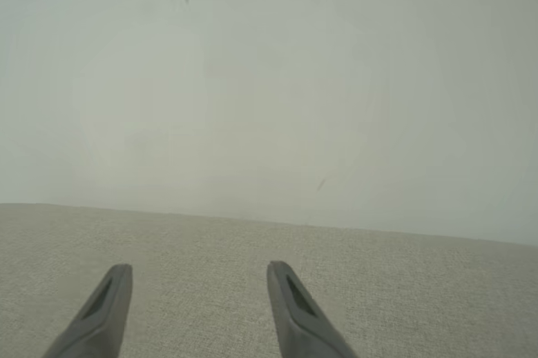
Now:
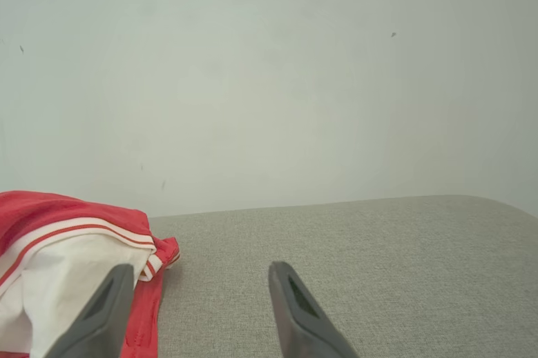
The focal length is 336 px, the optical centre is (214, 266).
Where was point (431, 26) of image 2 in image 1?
out of view
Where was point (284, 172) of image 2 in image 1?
[508, 188]
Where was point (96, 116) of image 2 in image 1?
[261, 87]
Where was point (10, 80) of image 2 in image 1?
[169, 36]
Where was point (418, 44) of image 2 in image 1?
out of view
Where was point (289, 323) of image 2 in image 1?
on the gripper
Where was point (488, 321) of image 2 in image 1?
out of view
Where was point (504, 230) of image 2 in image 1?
out of view
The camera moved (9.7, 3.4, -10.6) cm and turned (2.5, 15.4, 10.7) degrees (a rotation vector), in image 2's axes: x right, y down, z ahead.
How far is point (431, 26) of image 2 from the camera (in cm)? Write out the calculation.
In image 1: out of view, so can't triangulate
Depth by eye ≈ 47.3 cm
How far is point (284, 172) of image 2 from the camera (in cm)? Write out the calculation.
In image 1: (508, 188)
Lens distortion: too large to triangulate
Depth by eye ≈ 58.7 cm
